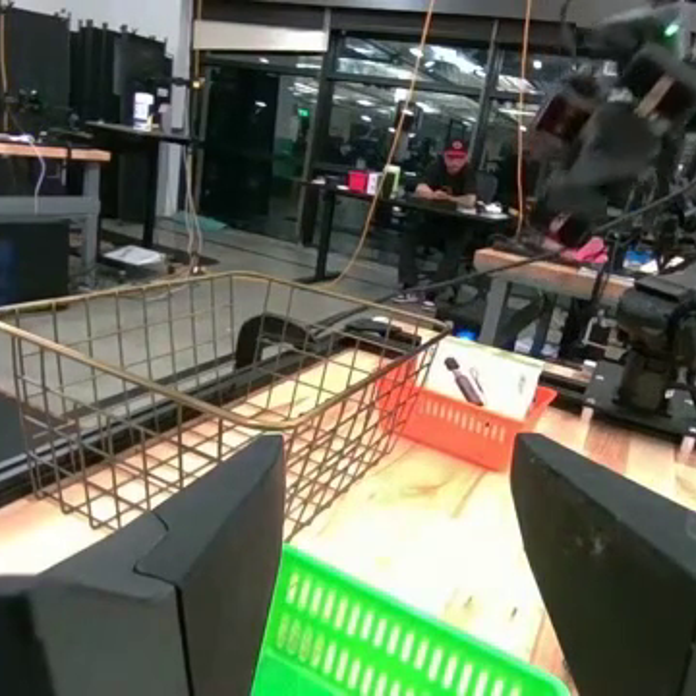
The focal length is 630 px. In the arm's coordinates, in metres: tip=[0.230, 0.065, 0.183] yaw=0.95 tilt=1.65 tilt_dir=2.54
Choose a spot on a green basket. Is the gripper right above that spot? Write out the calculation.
Green basket: at (350, 644)
Where the gripper would land: below the picture
Gap right in the picture ~ 0.018 m
Gap up in the picture ~ 0.145 m
Picture right, in the arm's axes = (cos(yaw), sin(yaw)) = (cos(0.95), sin(0.95)) = (0.582, 0.813)
Picture up, in the arm's axes = (-sin(yaw), cos(yaw)) = (-0.813, 0.582)
Move = gap right * picture right + gap up * picture up = 0.018 * (0.582, 0.813) + 0.145 * (-0.813, 0.582) = (-0.107, 0.099) m
New position = tip + move = (0.230, 0.065) + (-0.107, 0.099) = (0.123, 0.164) m
Distance to move = sqrt((-0.107)**2 + 0.099**2) = 0.146 m
Lined up (within 0.02 m)? 0.146 >= 0.02, so no
